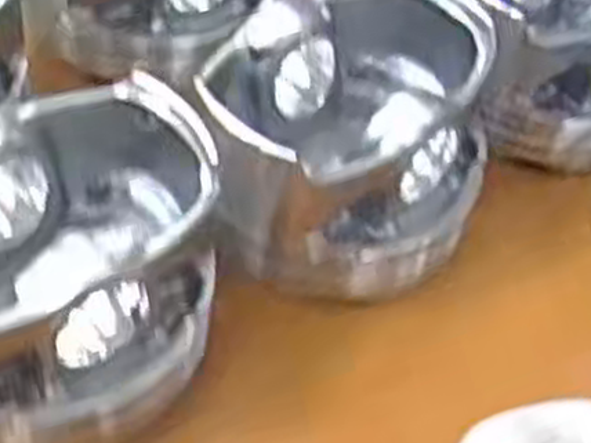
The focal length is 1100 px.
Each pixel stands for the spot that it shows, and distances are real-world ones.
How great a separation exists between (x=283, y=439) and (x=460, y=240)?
76mm

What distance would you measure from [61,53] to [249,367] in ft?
0.398

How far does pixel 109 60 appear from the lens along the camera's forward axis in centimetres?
33.6

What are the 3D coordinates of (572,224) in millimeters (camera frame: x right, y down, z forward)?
(79, 1, 313)

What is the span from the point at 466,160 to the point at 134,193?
0.088 metres

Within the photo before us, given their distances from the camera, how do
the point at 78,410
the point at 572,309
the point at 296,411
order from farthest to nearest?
the point at 572,309 > the point at 296,411 > the point at 78,410

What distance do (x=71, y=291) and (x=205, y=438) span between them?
6.2 cm

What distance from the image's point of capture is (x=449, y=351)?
0.935 ft

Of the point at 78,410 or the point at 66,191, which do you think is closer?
the point at 78,410

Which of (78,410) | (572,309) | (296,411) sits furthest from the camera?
(572,309)

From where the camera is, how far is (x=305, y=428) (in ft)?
0.876

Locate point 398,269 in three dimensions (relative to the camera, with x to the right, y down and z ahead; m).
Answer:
(0.029, 0.013, 0.306)

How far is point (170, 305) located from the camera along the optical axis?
0.844 ft

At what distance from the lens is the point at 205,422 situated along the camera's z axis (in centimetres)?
26.8

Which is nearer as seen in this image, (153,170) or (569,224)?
(153,170)

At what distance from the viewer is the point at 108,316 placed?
0.794 ft

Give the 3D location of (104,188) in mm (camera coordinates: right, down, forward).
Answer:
(-48, -8, 276)

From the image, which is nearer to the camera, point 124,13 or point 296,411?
point 296,411

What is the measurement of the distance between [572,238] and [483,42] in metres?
0.063

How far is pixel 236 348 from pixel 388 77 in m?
0.092

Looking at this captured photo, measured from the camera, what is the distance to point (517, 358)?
0.935ft

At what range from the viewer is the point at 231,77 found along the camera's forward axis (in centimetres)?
28.2

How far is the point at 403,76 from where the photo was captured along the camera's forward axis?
1.019ft
